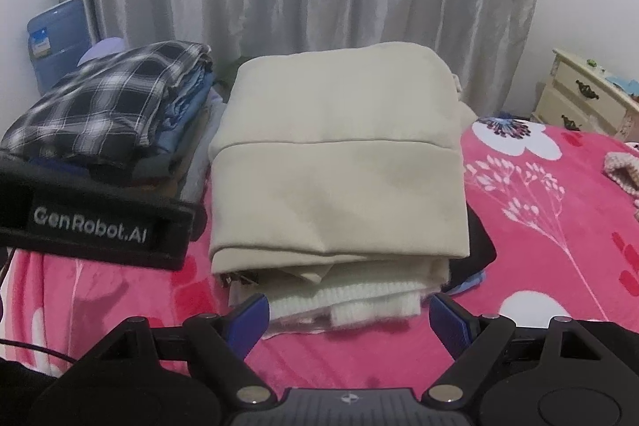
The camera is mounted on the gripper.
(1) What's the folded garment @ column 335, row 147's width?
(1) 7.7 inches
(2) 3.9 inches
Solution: 1
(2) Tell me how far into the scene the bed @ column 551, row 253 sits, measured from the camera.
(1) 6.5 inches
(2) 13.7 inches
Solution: 2
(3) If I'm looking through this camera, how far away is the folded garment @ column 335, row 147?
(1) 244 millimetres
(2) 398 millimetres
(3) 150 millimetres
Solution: 1
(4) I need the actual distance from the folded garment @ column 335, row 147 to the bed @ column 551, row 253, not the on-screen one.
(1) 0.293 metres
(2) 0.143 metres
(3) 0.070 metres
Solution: 1
